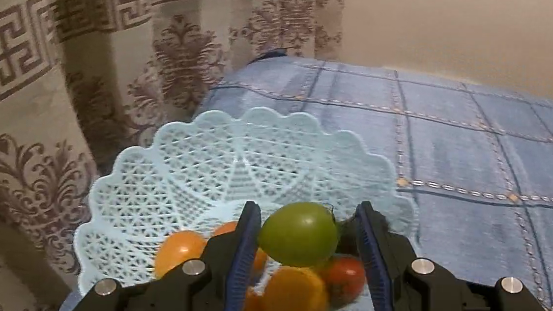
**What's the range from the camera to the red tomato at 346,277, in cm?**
Approximately 15.3 cm.

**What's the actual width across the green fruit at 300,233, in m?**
Approximately 0.031 m.

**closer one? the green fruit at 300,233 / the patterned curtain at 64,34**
Going with the green fruit.

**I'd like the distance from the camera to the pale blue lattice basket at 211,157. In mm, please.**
Depth: 251 mm.

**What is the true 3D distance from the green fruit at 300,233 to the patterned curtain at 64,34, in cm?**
28.1 cm or so.

